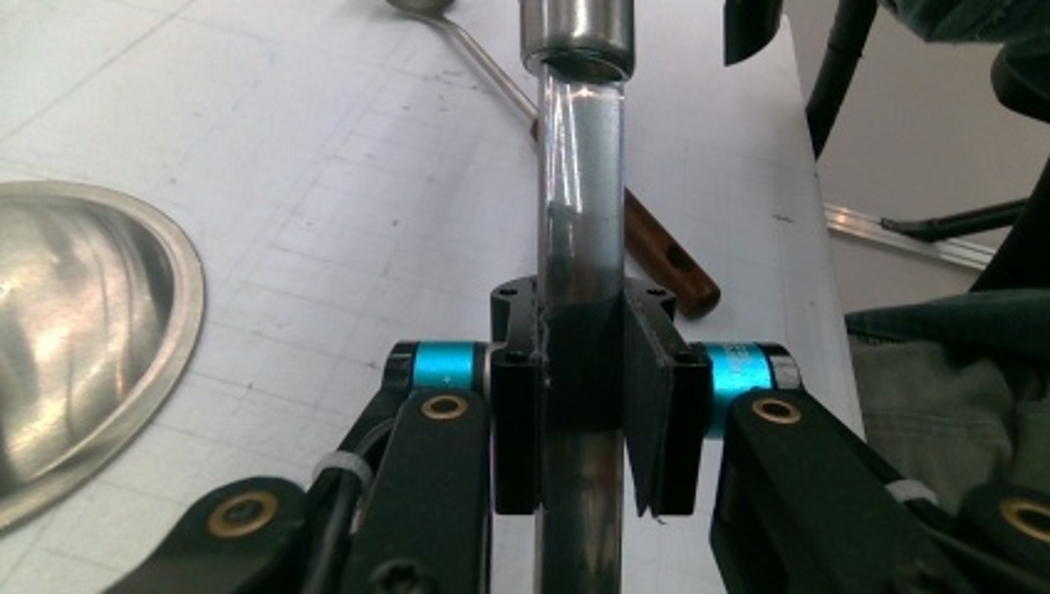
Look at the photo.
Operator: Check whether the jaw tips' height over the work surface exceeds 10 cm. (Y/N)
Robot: N
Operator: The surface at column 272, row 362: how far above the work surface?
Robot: 0.0 cm
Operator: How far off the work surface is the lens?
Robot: 17.5 cm
